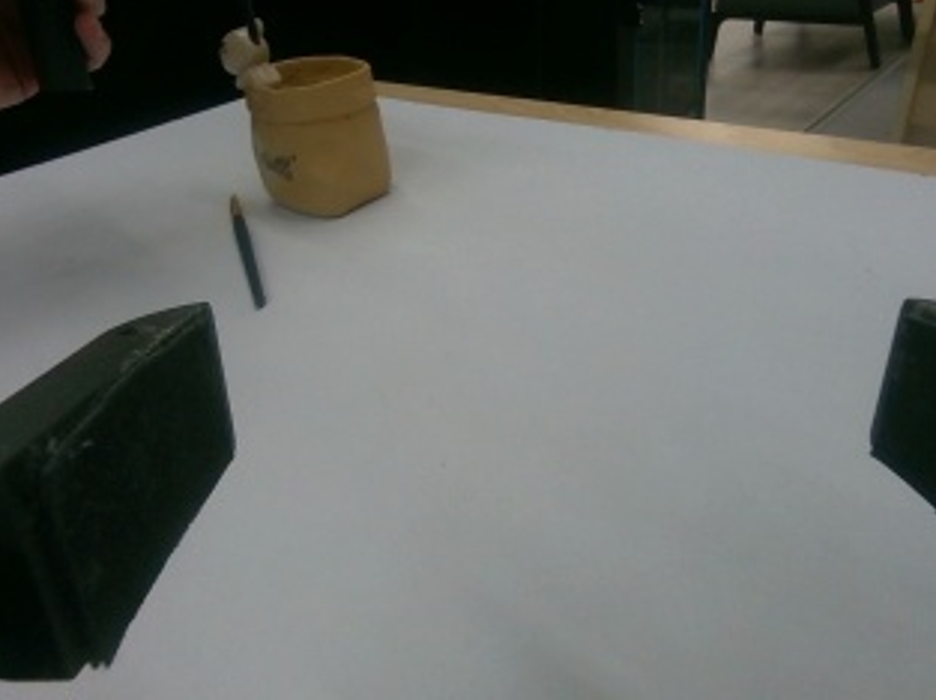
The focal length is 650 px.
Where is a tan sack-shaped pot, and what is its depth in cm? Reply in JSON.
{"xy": [318, 136], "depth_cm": 36.1}
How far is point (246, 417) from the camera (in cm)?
24.8
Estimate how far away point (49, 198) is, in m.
0.472
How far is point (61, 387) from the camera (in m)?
0.067
